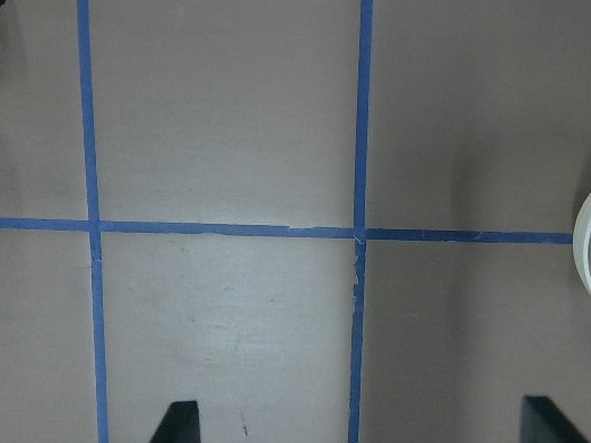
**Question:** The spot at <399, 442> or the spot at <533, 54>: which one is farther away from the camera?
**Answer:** the spot at <399, 442>

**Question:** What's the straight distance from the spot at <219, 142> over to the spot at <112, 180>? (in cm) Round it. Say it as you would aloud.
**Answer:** ten centimetres

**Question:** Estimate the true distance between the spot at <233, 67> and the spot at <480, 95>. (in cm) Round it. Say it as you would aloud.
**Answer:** twenty-one centimetres

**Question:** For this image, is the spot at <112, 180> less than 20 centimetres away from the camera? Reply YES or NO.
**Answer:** NO

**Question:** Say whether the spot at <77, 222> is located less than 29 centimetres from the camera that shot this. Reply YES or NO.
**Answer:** NO

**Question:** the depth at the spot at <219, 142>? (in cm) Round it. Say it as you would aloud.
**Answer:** forty-six centimetres

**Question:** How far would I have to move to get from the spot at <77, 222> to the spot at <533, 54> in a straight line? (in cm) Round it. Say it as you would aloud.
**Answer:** forty-two centimetres

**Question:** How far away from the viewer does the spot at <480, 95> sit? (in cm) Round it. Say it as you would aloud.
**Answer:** forty-four centimetres

